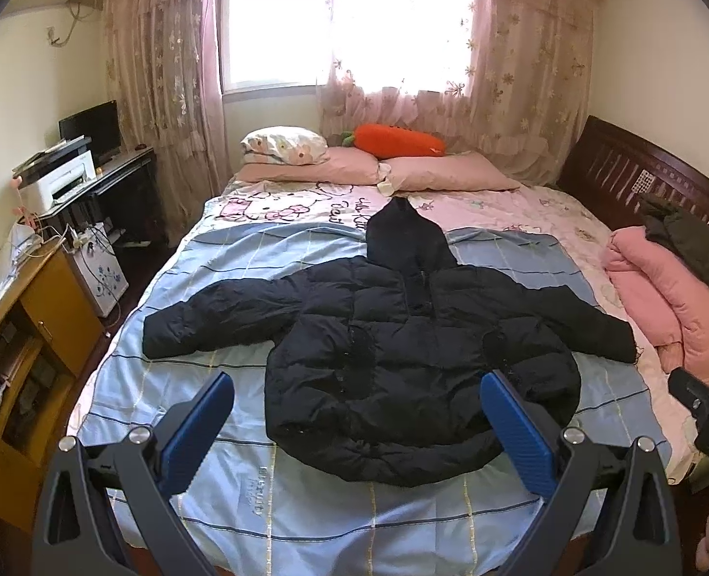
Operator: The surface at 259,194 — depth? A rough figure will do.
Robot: Approximately 1.2 meters.
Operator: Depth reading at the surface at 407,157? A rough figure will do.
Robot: It's roughly 1.3 meters from the lens.
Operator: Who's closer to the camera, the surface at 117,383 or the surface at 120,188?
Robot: The surface at 117,383 is closest.
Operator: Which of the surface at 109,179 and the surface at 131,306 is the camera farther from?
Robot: Looks like the surface at 131,306.
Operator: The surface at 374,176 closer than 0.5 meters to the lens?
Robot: no
